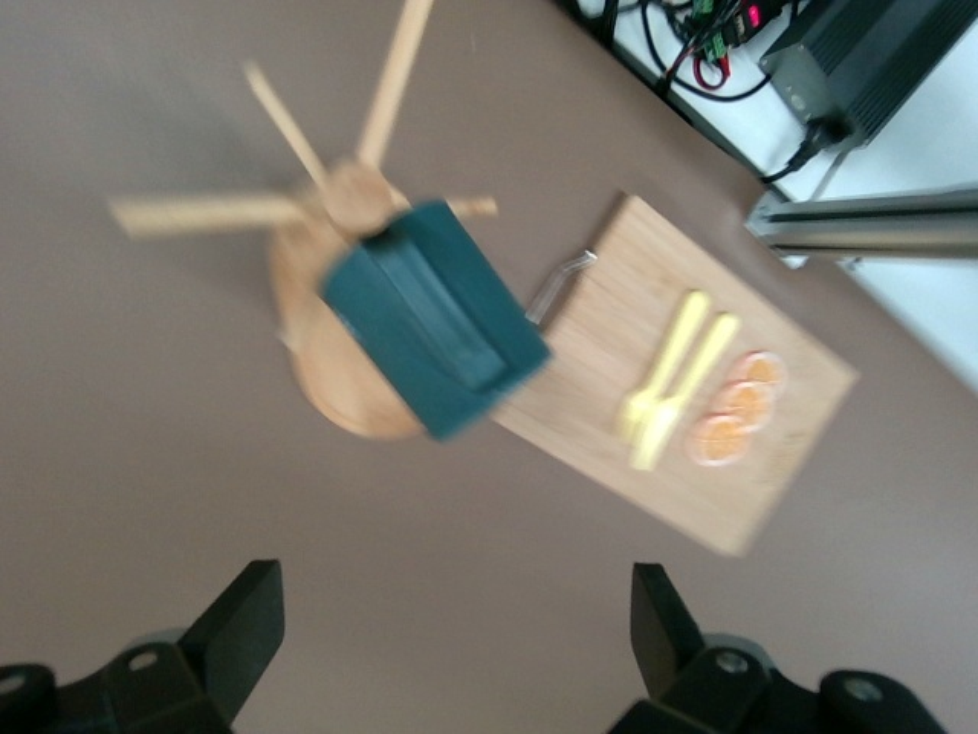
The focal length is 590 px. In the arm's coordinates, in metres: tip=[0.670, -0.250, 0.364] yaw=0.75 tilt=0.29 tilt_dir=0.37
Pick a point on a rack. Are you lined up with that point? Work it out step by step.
Rack: at (361, 194)
Spot straight below the gripper: (366, 370)
Gap right in the image ≈ -0.015 m
Gap up in the image ≈ 0.115 m
Image right, in the arm's axes = (cos(yaw), sin(yaw)) = (cos(0.75), sin(0.75)) = (0.732, 0.682)
Image up, in the arm's axes = (-sin(yaw), cos(yaw)) = (-0.682, 0.732)
Move = gap right × image right + gap up × image up = -0.015 × (0.732, 0.682) + 0.115 × (-0.682, 0.732) = (-0.089, 0.074) m
New position = tip + move = (0.670, -0.250) + (-0.089, 0.074) = (0.581, -0.176) m
Distance to move = √((-0.089)² + 0.074²) = 0.116 m
Lined up (within 0.02 m)? 0.116 ≥ 0.02, so no
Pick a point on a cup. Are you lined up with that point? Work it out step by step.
Cup: at (436, 321)
Spot straight below the gripper: (366, 370)
Gap right in the image ≈ 0.010 m
Gap up in the image ≈ 0.068 m
Image right, in the arm's axes = (cos(yaw), sin(yaw)) = (cos(0.75), sin(0.75)) = (0.732, 0.682)
Image up, in the arm's axes = (-sin(yaw), cos(yaw)) = (-0.682, 0.732)
Move = gap right × image right + gap up × image up = 0.010 × (0.732, 0.682) + 0.068 × (-0.682, 0.732) = (-0.039, 0.057) m
New position = tip + move = (0.670, -0.250) + (-0.039, 0.057) = (0.631, -0.193) m
Distance to move = √((-0.039)² + 0.057²) = 0.069 m
Lined up (within 0.02 m)? 0.069 ≥ 0.02, so no
